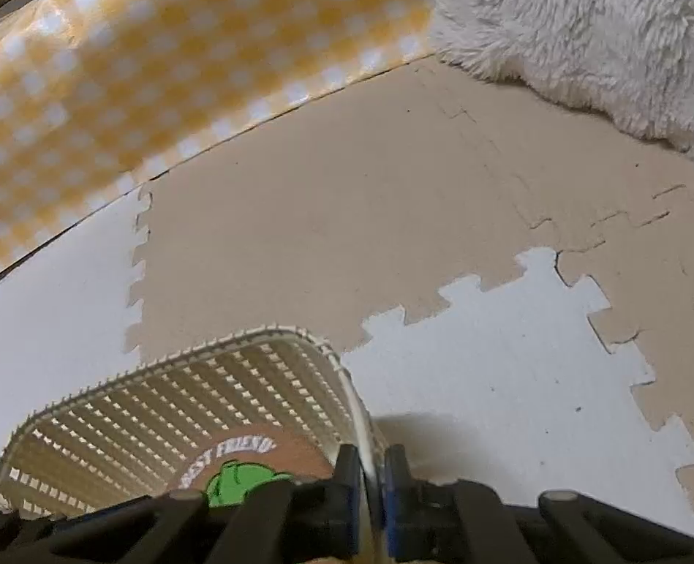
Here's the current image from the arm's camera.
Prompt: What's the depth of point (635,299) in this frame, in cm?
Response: Around 25.7 centimetres.

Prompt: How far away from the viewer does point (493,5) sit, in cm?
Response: Roughly 35.1 centimetres from the viewpoint.

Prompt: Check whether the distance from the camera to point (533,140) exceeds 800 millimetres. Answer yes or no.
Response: No.

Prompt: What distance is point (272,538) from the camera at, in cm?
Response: Close to 7.4 centimetres.

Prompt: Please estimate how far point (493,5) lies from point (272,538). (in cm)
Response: Somewhere around 38.5 centimetres.

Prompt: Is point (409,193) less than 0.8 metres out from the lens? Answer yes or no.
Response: Yes.

